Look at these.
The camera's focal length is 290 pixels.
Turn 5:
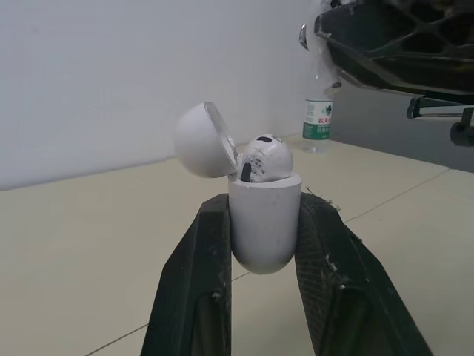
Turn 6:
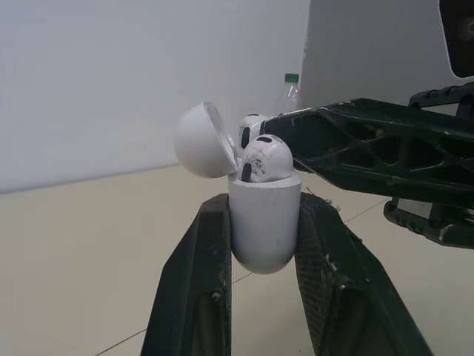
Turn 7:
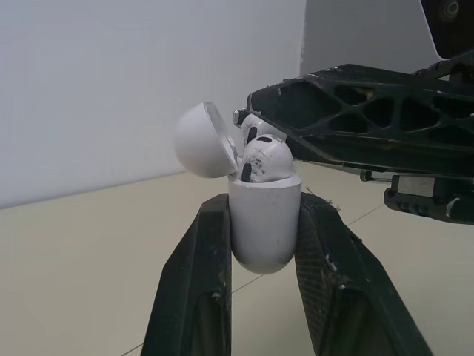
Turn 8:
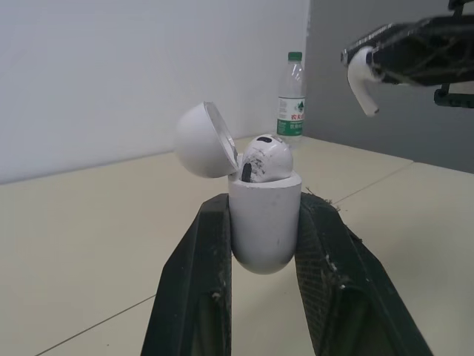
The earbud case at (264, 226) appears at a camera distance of 78 millimetres.
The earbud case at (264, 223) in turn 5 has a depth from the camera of 78 millimetres.
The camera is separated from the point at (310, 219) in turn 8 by 74 millimetres.
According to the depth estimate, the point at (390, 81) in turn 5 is 75 millimetres from the camera.
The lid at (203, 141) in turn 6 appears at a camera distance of 77 millimetres.
